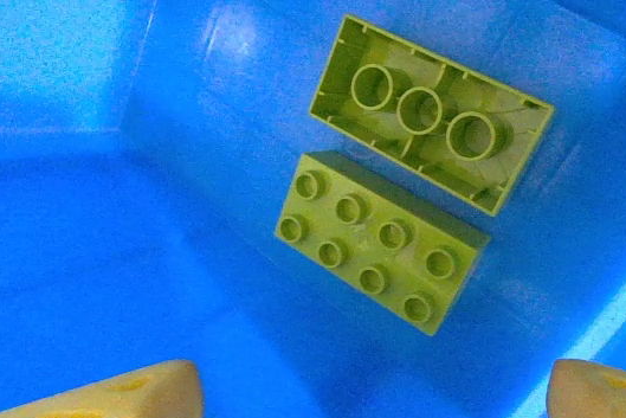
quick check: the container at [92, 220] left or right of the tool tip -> Left, I think.
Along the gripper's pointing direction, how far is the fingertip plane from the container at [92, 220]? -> 75 mm.
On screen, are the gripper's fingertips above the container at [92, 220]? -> No.
